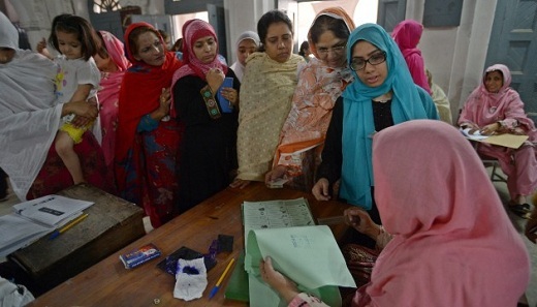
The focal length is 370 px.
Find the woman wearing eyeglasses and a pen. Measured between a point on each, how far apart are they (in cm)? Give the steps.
Woman wearing eyeglasses: at (368, 117), depth ≈ 129.5 cm
Pen: at (221, 279), depth ≈ 99.0 cm
Difference in the image plane ≈ 66.6 cm
Depth difference = 129.5 - 99.0 = 30.5 cm
Total distance = sqrt(difference in the image plane^2 + depth difference^2) = sqrt(66.6^2 + 30.5^2) = 73.3 cm
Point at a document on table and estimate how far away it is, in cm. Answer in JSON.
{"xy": [52, 209], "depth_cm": 136.3}
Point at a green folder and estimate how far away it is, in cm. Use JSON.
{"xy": [239, 282], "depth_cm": 95.6}
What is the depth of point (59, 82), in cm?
193.1
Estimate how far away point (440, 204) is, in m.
0.749
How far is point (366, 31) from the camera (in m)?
1.227
